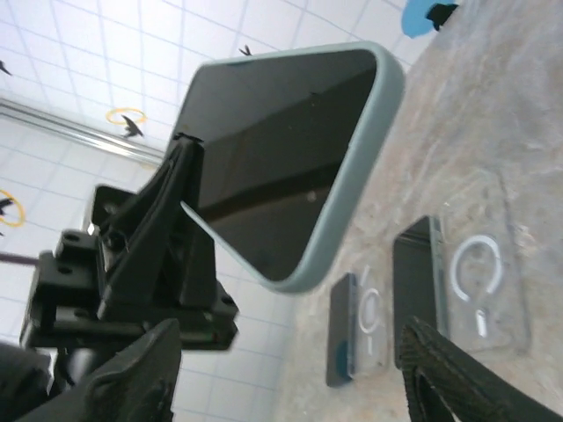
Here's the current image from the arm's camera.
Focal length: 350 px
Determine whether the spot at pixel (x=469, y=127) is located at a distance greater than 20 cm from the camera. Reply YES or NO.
YES.
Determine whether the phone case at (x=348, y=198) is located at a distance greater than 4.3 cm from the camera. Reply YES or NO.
YES.
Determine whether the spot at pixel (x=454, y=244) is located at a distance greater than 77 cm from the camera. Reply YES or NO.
NO.
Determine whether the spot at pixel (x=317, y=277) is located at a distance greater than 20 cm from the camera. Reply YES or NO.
NO.
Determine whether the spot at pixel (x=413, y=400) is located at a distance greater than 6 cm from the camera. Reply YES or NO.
YES.
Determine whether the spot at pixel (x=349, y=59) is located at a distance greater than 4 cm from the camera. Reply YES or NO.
YES.
